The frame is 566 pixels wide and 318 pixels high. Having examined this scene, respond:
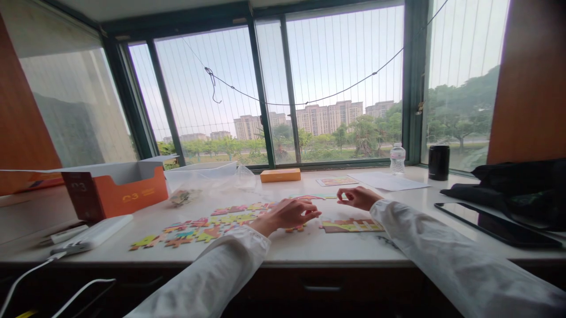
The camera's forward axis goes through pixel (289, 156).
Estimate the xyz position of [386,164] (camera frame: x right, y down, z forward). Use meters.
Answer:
(0.674, 0.070, 0.977)

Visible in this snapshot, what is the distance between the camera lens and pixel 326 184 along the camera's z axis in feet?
2.220

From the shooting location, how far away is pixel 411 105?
0.898 metres

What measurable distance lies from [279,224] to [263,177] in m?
0.478

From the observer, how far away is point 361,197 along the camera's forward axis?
0.380 m

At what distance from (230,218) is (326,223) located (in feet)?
0.931

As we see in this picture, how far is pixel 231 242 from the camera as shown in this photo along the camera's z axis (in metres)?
0.262

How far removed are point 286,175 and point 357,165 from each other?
567mm

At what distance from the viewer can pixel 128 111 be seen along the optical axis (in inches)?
38.43

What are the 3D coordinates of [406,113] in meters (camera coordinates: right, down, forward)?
(0.766, -0.375, 0.919)

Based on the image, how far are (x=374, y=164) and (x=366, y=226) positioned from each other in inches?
31.29

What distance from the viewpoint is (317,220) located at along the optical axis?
382mm

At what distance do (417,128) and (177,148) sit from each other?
5.687ft

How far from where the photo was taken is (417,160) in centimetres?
95.6

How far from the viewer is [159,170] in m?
0.606

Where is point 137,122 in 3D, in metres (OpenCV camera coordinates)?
(-1.080, -0.320, 0.990)

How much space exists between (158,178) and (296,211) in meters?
0.646

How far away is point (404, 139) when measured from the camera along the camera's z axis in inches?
37.52
